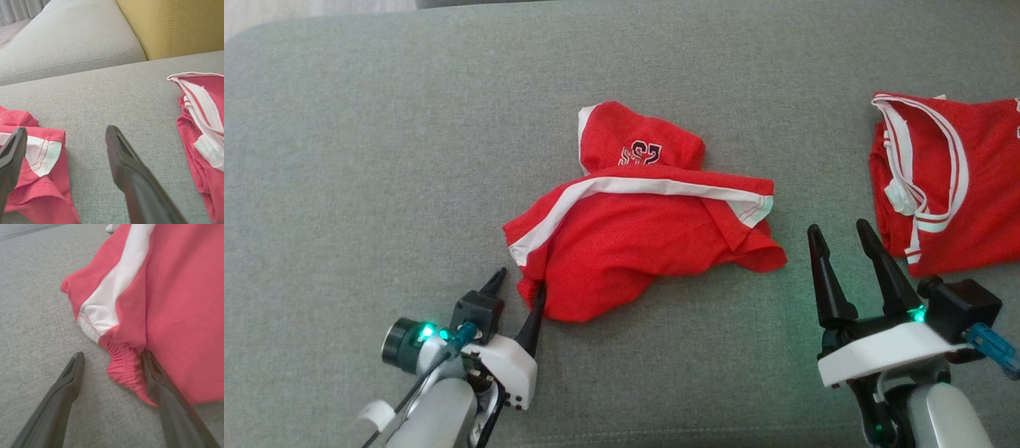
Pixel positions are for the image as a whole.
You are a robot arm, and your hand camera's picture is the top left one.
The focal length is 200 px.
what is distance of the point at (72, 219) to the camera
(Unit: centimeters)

15.9 cm

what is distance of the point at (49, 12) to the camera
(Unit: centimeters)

116.6 cm

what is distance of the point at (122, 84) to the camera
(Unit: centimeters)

34.2 cm

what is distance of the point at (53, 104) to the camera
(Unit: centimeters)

31.1 cm

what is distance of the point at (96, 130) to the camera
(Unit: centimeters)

25.2 cm

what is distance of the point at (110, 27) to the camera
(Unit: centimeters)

72.1 cm

